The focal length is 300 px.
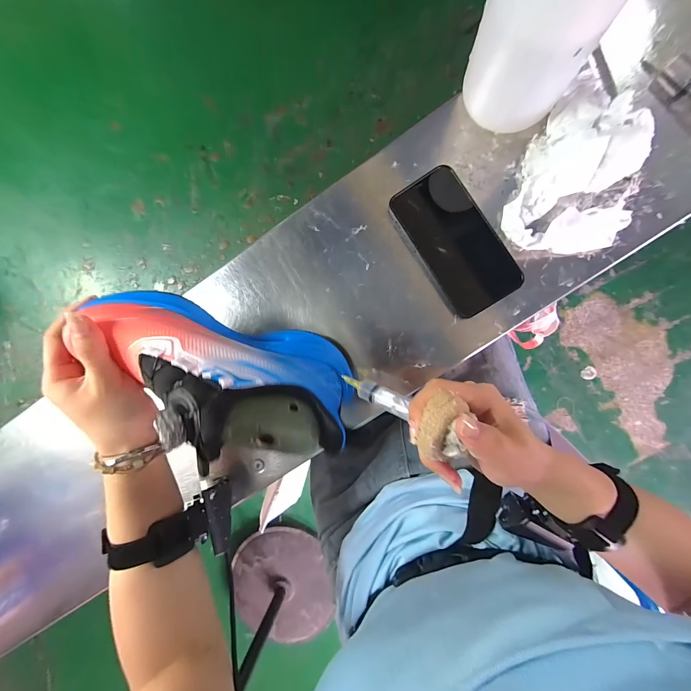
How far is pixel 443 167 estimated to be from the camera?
11.76 inches

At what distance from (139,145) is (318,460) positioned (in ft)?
1.64

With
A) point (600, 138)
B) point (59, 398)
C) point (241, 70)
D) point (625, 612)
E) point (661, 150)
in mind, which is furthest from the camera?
point (241, 70)

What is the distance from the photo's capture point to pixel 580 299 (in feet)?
3.24

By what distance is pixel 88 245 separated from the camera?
398 mm

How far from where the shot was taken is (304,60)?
1.200 ft

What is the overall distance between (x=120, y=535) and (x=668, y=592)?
453mm

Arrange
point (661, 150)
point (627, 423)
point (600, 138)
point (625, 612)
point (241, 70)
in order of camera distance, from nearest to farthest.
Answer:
point (625, 612) < point (600, 138) < point (661, 150) < point (241, 70) < point (627, 423)

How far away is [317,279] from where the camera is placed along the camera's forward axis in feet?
1.09

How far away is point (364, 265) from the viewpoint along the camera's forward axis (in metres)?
0.33

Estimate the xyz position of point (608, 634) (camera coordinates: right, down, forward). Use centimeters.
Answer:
(14.1, 15.5, 16.1)

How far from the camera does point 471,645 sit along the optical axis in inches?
7.02

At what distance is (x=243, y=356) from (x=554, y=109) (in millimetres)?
368

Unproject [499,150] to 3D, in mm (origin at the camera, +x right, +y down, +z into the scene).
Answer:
(158, -200, 308)

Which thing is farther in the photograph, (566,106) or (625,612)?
(566,106)

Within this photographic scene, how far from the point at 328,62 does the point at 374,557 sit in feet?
1.94

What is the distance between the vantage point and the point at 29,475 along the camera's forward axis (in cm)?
38.6

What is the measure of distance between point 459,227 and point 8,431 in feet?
1.92

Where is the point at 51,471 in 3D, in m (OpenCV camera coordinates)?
(-0.392, 0.168, 0.401)

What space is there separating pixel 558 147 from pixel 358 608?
517 millimetres

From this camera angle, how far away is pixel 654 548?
0.801 ft

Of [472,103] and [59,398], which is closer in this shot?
[59,398]

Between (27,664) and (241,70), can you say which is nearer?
(241,70)
